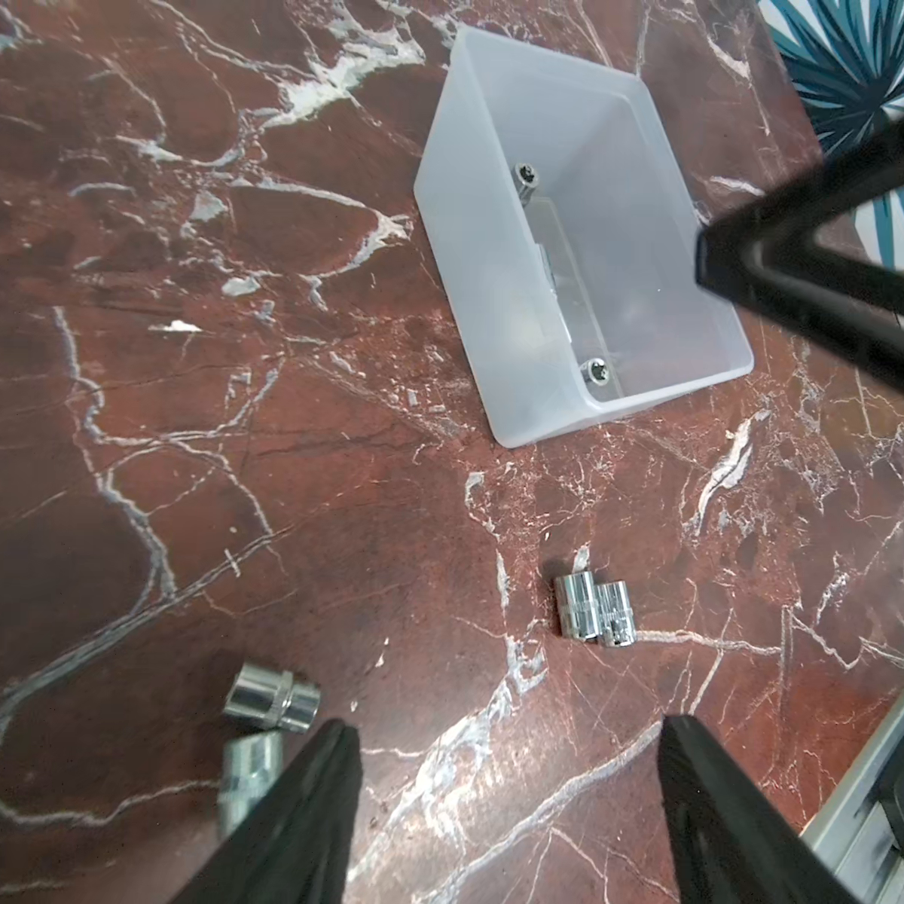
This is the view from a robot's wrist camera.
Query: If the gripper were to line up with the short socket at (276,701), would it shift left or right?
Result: Left
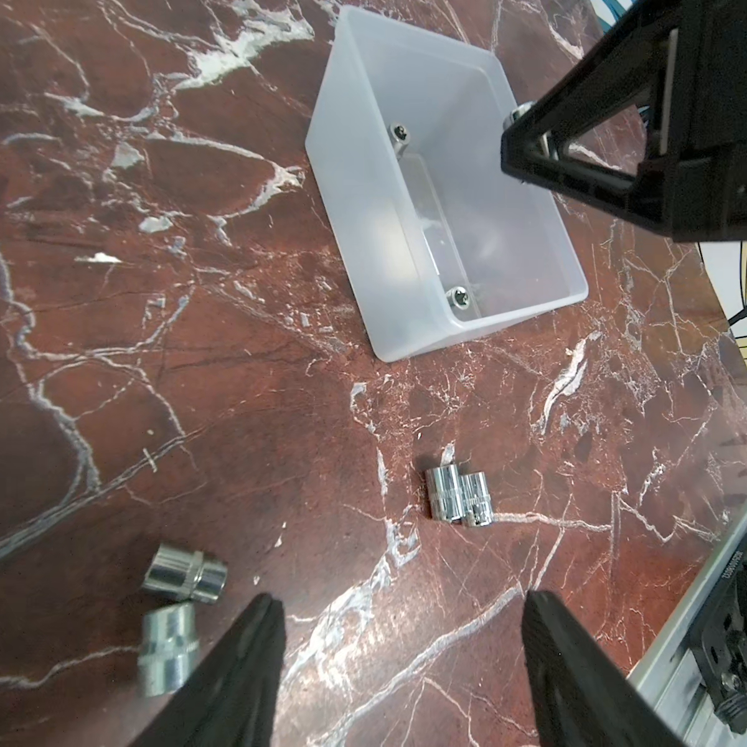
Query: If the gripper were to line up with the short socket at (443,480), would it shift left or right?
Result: Right
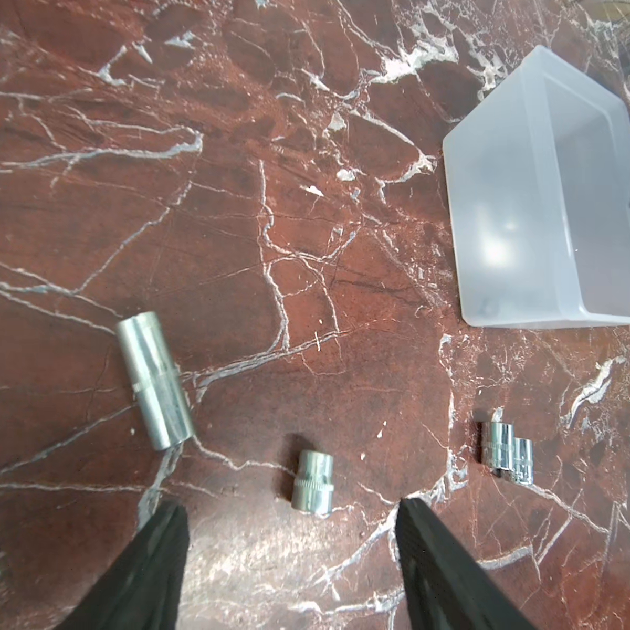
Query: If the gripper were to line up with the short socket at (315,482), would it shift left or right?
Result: Right
